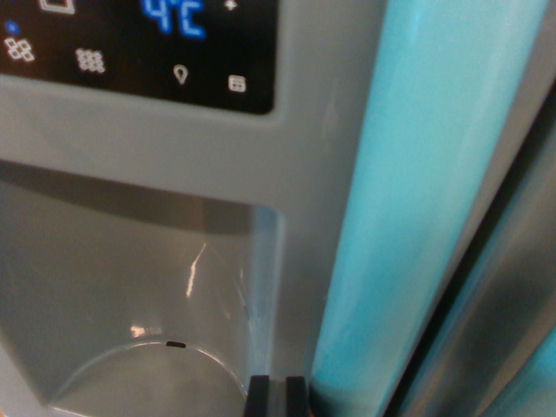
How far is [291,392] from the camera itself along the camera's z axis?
0.135m
